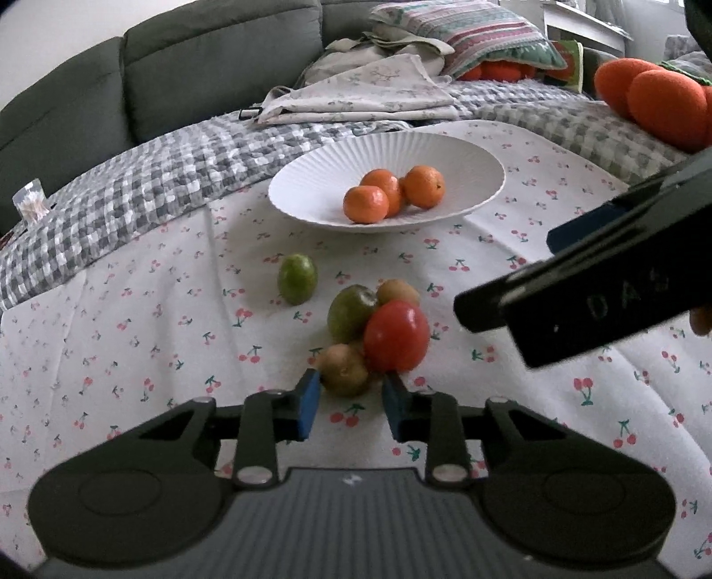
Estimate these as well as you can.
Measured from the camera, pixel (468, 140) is 38.5 centimeters away.
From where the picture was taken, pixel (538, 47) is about 50.2 centimeters away.
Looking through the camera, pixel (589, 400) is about 13.8 centimeters away.
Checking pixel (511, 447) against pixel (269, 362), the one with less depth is pixel (511, 447).
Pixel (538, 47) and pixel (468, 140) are 47.3 centimeters apart.
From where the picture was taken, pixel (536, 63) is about 53.9 centimeters away.
